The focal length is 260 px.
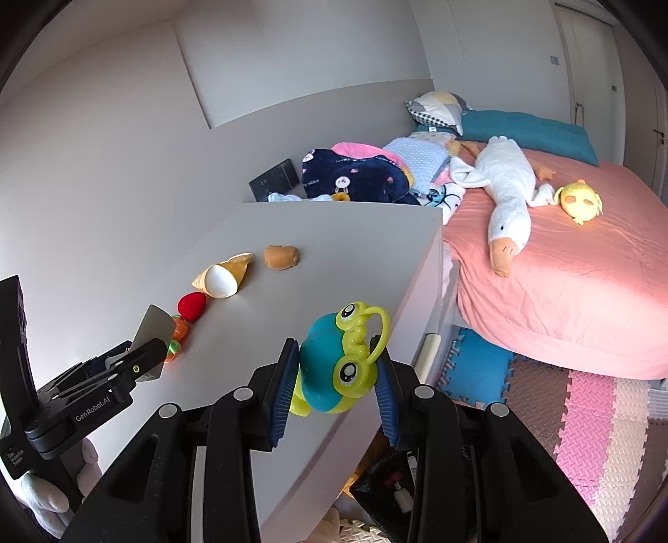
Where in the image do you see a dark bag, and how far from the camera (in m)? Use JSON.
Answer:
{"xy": [388, 480], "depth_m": 0.614}

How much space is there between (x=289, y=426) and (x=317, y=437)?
0.026 m

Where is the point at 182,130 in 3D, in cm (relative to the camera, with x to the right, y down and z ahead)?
(-34.0, -33.6, 42.5)

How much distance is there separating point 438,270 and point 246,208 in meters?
0.453

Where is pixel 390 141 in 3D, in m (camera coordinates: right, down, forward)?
(0.311, -0.780, 1.264)

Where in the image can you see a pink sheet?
[563, 292]

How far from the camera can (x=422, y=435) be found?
0.061 m

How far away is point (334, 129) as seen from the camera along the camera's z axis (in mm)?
854

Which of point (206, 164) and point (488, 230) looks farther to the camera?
point (488, 230)

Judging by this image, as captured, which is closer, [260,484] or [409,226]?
[260,484]

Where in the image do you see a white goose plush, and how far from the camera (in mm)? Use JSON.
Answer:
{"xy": [505, 183], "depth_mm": 711}

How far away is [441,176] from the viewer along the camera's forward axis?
2.805 ft

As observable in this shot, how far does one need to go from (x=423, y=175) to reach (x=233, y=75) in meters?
0.672

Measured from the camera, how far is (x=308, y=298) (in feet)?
0.949

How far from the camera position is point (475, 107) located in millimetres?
1911

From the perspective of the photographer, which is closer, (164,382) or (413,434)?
(413,434)

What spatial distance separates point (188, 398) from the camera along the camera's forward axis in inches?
8.75

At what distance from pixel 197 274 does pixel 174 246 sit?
156 mm

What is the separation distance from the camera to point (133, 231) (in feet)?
1.316

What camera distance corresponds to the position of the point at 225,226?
53.4 cm

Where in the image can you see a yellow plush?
(580, 200)
